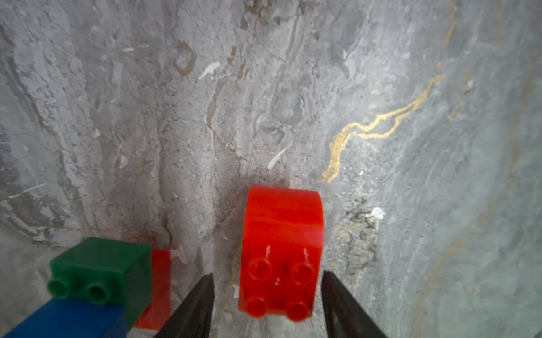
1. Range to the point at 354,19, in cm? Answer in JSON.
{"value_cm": 9.4}
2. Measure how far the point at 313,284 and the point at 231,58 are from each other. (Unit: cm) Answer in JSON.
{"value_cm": 10.2}
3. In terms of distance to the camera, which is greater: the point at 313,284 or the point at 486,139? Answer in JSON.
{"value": "point at 486,139"}
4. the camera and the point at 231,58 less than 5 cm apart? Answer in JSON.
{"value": false}
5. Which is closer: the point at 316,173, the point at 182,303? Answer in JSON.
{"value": "point at 182,303"}
